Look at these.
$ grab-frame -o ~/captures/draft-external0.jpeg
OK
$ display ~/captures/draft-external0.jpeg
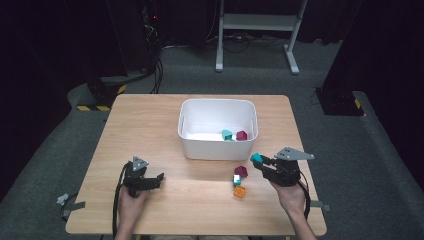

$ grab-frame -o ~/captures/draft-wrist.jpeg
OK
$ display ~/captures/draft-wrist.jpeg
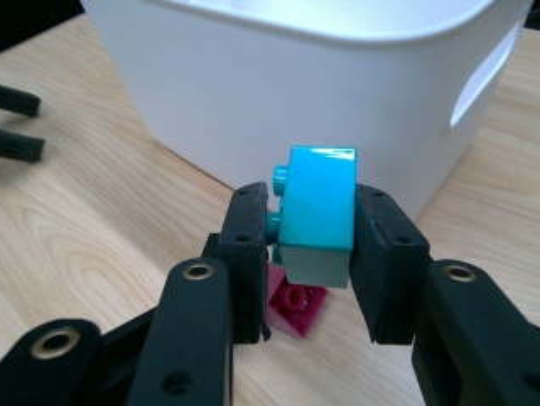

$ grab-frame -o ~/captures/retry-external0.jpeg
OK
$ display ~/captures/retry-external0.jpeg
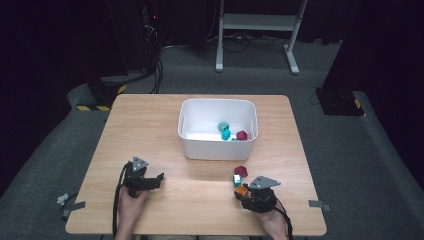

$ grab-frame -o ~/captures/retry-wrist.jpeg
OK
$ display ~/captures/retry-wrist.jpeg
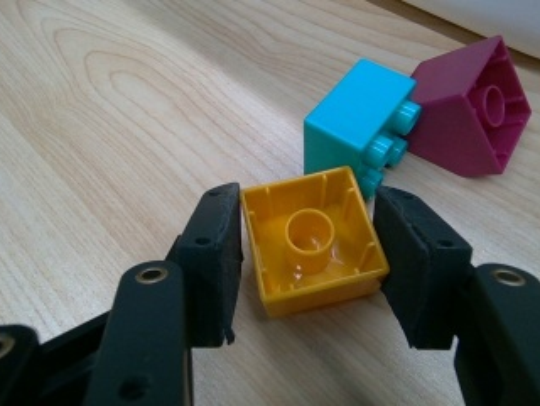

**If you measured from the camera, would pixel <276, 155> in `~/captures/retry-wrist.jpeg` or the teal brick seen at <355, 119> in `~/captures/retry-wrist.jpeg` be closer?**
teal brick seen at <355, 119> in `~/captures/retry-wrist.jpeg`

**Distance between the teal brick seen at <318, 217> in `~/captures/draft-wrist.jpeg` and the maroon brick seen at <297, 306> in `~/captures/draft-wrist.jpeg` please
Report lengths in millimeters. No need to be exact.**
119

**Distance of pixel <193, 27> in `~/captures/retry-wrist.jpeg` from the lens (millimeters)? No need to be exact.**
179

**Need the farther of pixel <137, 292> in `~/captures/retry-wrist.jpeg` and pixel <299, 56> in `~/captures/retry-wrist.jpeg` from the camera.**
pixel <299, 56> in `~/captures/retry-wrist.jpeg`

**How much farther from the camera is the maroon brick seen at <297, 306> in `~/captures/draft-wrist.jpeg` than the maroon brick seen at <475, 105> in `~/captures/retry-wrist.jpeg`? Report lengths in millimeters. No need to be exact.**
90

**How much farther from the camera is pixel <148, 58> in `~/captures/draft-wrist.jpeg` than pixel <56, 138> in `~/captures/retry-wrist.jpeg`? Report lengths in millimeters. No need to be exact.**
70

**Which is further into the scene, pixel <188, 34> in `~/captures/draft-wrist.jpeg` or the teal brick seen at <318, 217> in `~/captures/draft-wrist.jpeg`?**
pixel <188, 34> in `~/captures/draft-wrist.jpeg`

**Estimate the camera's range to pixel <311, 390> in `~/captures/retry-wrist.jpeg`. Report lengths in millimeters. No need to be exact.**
96

